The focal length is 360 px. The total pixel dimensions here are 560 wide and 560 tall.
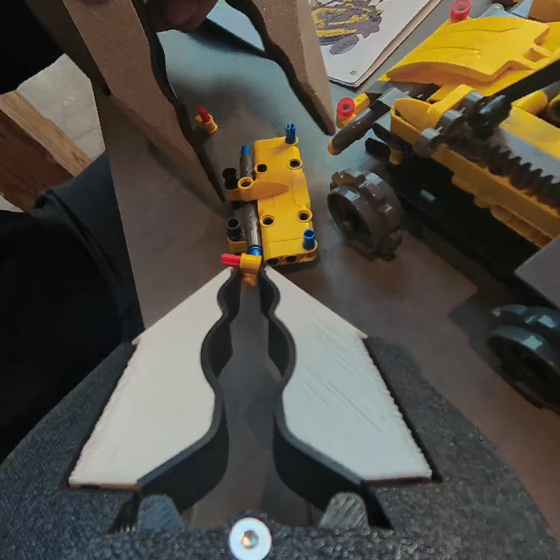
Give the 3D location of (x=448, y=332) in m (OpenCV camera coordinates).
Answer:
(0.065, 0.023, 0.147)

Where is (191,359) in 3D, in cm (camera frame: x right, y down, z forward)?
(-2.2, 2.0, 8.7)

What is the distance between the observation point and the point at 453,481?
6.3cm

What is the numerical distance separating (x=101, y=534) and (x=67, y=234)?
1.092ft

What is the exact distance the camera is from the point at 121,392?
7.6 centimetres

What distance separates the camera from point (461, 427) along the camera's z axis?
7.4 cm

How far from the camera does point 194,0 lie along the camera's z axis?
0.614 ft

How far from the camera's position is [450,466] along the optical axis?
66mm

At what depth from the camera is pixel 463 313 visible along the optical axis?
149 millimetres

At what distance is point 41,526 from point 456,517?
0.066 meters

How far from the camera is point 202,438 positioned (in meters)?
0.067

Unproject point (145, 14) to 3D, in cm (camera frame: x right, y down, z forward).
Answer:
(-5.5, -10.4, 15.0)

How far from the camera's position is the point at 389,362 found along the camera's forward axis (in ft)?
0.297

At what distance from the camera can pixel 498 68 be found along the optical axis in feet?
0.420
